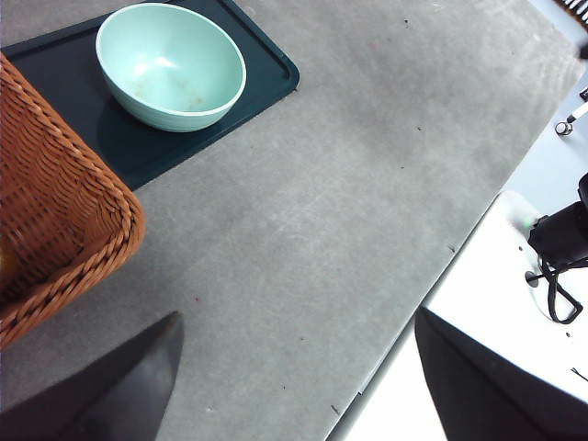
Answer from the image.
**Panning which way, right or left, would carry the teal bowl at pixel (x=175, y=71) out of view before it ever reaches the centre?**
right

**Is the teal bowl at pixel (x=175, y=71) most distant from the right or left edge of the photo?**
right

